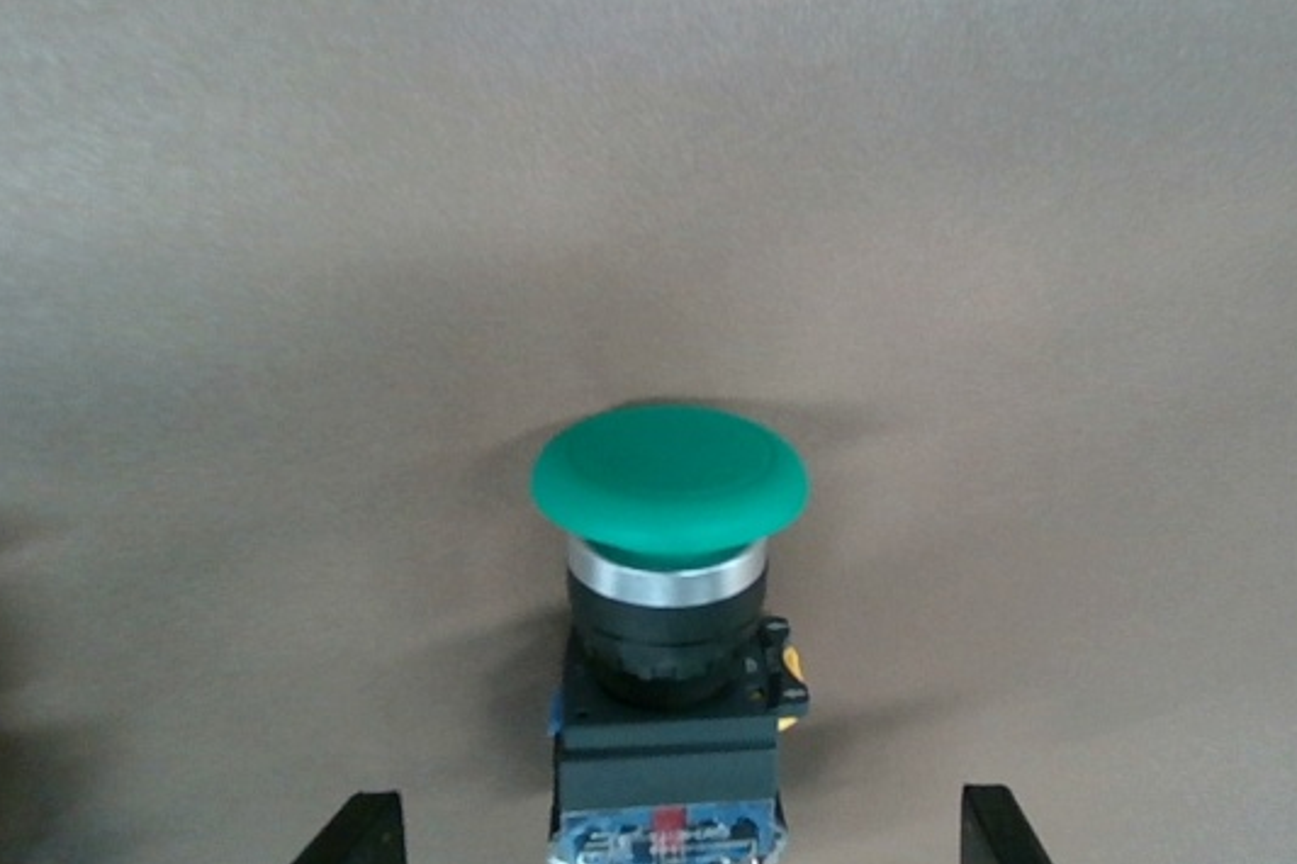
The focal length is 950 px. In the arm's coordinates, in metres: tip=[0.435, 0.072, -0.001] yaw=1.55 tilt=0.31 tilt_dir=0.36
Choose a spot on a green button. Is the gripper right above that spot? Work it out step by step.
Green button: at (667, 485)
Where the gripper would land: (688, 810)
Error right in the picture ~ -0.001 m
Error up in the picture ~ 0.068 m
Picture right, in the arm's axes = (cos(yaw), sin(yaw)) = (cos(1.55), sin(1.55)) = (0.021, 1.000)
Picture up, in the arm's axes = (-sin(yaw), cos(yaw)) = (-1.000, 0.021)
Move = error right * picture right + error up * picture up = -0.001 * (0.021, 1.000) + 0.068 * (-1.000, 0.021) = (-0.068, 0.000) m
Goal = tip + move = (0.435, 0.072) + (-0.068, 0.000) = (0.367, 0.072) m
Length of the move = sqrt((-0.068)**2 + 0.000**2) = 0.068 m
Lined up (within 0.02 m)? 0.068 >= 0.02, so no
